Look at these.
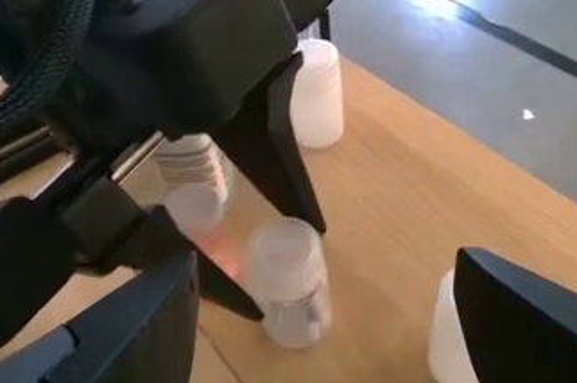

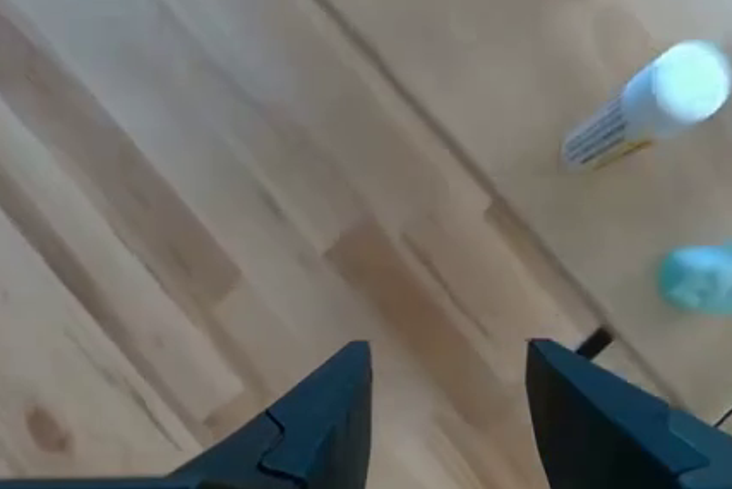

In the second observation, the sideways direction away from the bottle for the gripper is left.
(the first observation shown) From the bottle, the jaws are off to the right as seen in the photo.
